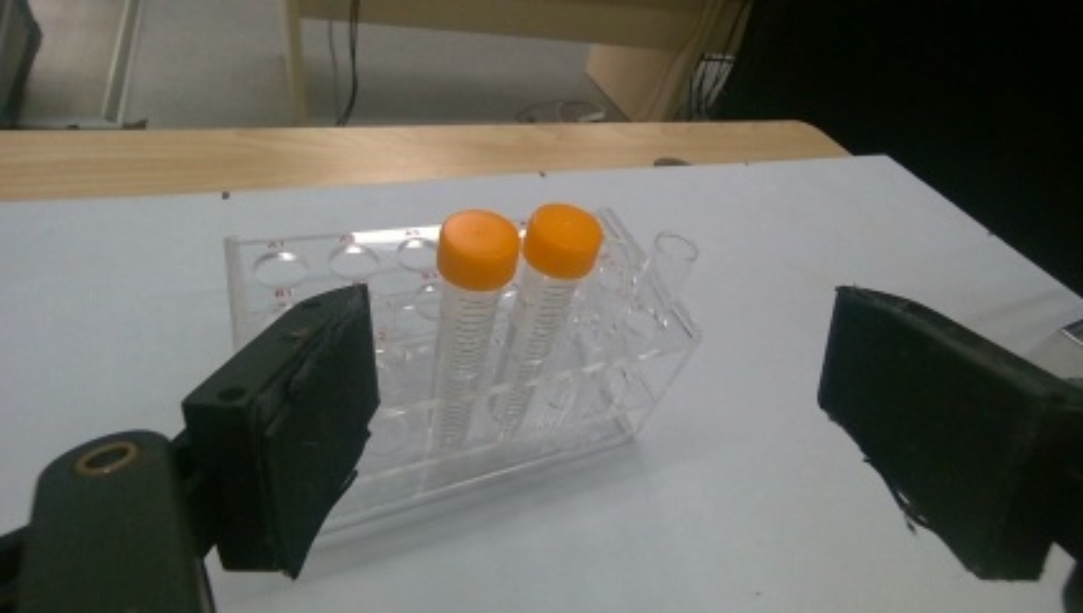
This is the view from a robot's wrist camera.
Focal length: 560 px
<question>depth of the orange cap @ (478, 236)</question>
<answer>approx. 14.1cm</answer>
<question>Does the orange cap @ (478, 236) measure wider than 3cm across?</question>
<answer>no</answer>
